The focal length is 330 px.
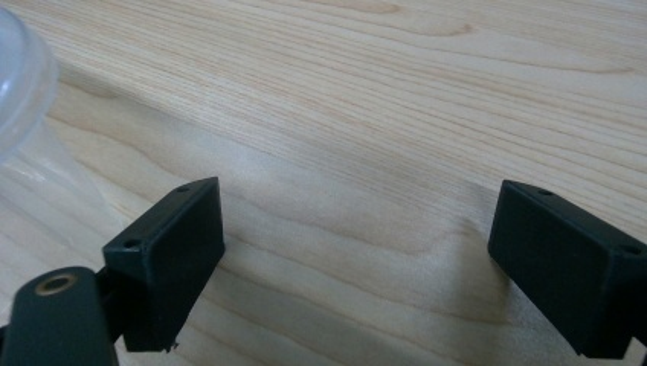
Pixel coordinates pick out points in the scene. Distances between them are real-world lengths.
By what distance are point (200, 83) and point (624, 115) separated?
16.4 cm

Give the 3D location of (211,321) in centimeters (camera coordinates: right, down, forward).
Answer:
(-3.1, 3.9, 9.2)

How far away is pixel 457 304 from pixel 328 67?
0.099 meters

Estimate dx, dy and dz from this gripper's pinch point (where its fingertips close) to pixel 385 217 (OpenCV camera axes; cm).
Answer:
(1.1, 0.5, -0.6)

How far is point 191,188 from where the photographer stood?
0.080m

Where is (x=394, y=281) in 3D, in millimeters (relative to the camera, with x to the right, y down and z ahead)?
(21, 29, 97)

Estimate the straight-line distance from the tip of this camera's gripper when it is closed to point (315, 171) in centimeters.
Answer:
1.6

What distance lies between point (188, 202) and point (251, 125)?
5.6 cm

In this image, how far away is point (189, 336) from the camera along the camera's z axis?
0.296 ft

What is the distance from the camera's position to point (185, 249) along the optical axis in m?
0.070

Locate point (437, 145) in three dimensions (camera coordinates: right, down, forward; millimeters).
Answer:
(41, -13, 119)

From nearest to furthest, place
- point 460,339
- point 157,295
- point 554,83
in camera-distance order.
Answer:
point 157,295
point 460,339
point 554,83

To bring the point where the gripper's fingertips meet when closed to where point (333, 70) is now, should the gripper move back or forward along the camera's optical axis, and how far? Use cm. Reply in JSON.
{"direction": "forward", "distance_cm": 2.3}

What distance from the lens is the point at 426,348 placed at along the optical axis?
89 millimetres

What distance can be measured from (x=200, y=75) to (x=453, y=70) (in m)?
0.103

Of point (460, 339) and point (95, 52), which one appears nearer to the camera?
point (460, 339)

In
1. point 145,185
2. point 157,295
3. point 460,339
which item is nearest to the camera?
point 157,295

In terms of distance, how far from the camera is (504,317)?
0.092 meters

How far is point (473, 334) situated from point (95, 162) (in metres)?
0.133

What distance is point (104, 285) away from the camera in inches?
2.33

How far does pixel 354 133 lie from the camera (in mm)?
121

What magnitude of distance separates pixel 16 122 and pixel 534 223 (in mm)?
173

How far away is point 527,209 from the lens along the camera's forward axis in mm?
77

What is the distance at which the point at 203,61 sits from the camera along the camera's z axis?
13.8 centimetres

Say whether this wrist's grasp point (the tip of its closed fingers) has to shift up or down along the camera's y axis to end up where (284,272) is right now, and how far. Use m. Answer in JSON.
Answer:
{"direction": "down", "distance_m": 0.020}

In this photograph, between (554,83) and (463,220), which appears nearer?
(463,220)

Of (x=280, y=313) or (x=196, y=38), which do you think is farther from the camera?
(x=196, y=38)
